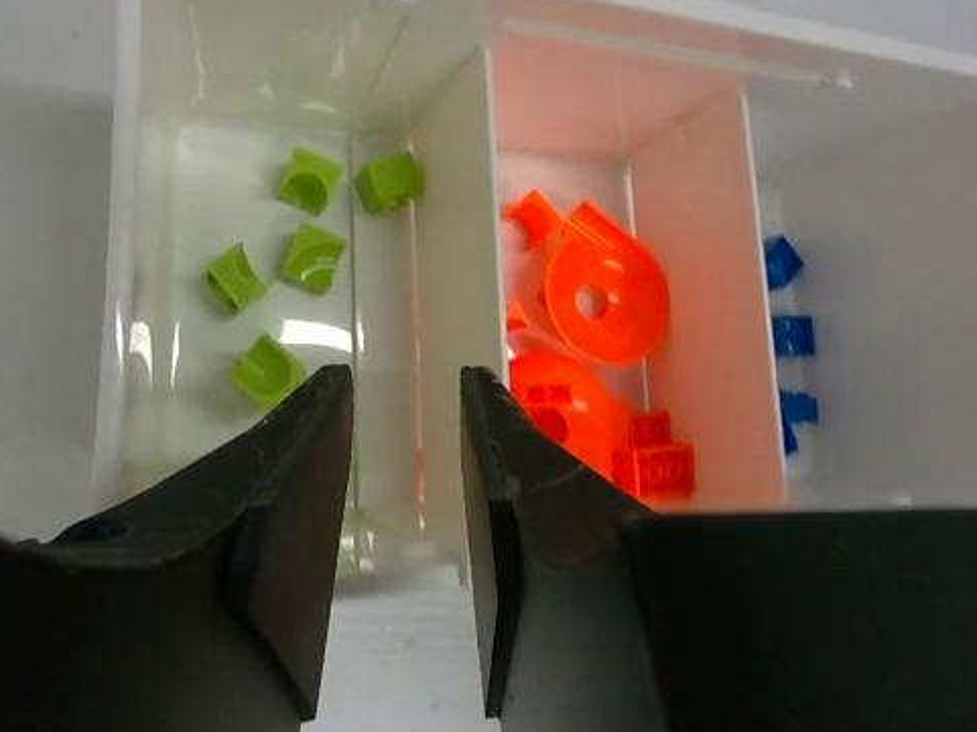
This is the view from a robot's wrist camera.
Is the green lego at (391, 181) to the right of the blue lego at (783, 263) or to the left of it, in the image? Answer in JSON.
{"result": "left"}

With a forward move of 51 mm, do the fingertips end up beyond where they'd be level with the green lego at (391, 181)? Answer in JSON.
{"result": false}

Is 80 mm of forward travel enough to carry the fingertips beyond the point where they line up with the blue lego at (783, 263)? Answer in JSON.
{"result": false}

